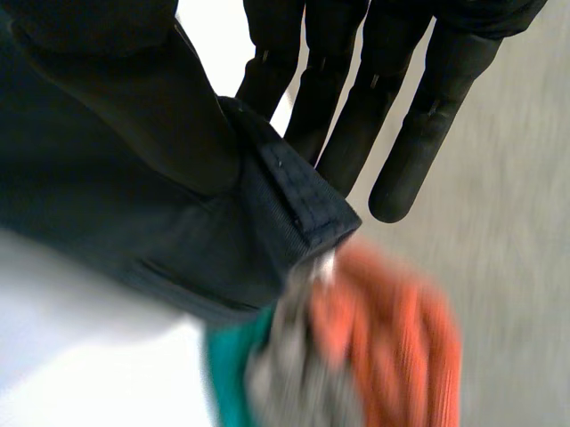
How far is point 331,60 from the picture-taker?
130 millimetres

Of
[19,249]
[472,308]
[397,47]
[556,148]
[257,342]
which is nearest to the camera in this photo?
[397,47]

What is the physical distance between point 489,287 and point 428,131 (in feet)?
1.857

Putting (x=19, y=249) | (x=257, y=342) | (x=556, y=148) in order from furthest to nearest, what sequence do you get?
(x=556, y=148) > (x=257, y=342) > (x=19, y=249)

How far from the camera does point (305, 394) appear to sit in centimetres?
25.0

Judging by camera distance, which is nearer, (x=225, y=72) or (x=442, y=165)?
(x=225, y=72)

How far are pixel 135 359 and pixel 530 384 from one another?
0.657 m

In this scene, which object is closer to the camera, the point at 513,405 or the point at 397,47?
the point at 397,47

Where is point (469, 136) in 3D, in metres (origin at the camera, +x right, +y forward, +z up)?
(0.293, 0.544, 0.116)

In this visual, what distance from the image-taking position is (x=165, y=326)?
0.251 metres

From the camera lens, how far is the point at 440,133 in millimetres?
122

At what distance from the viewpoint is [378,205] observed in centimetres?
12.9

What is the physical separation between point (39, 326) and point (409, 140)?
19.7cm

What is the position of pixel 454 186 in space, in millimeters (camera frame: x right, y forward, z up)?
(280, 567, 39)

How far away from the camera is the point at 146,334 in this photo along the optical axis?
9.22 inches

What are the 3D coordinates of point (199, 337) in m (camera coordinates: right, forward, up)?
(-0.066, 0.277, -0.101)

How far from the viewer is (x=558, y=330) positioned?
1.814 ft

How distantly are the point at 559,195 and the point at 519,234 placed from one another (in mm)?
78

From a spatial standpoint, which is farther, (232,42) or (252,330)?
(232,42)

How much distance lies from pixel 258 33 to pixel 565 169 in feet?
1.869

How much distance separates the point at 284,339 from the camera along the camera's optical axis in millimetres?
251

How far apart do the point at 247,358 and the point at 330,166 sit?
187 millimetres

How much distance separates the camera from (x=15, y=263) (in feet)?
0.573
